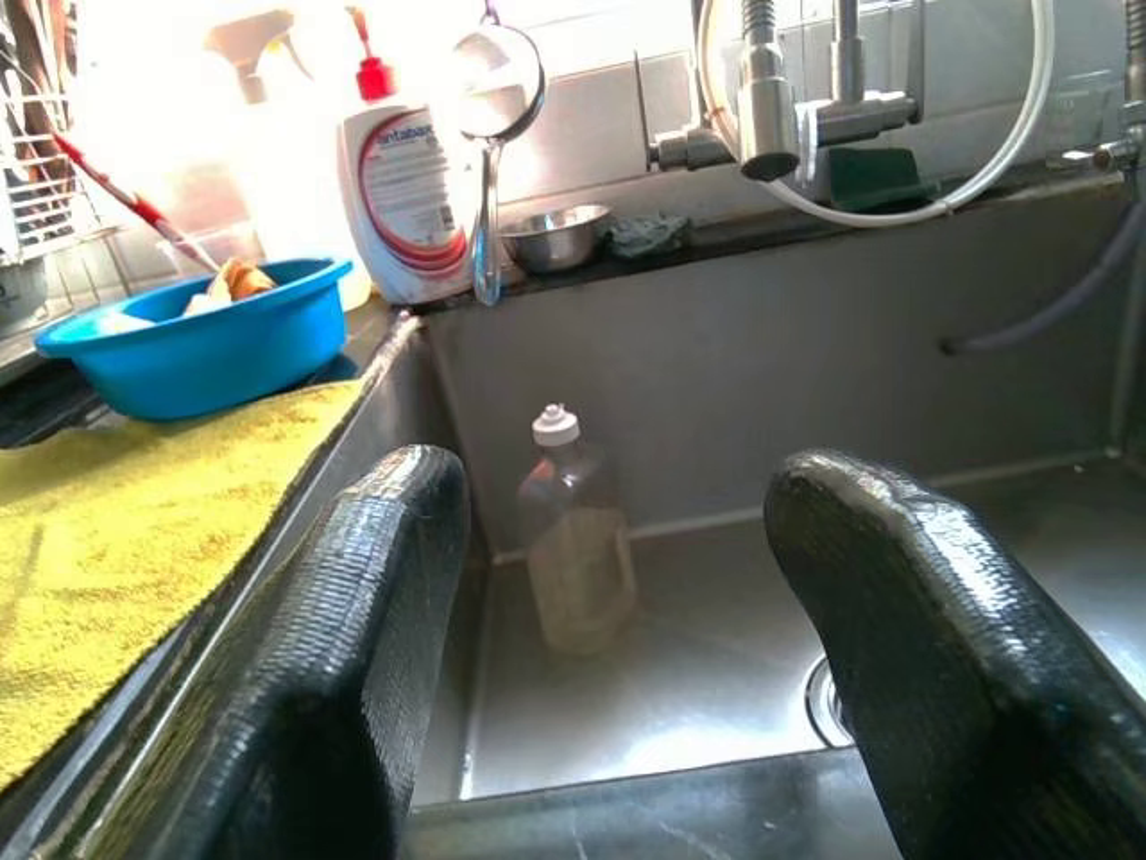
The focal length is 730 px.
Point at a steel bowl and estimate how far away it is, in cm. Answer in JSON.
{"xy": [559, 240], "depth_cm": 50.3}
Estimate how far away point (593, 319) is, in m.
0.53
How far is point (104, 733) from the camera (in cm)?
17.3
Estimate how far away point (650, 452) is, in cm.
57.2
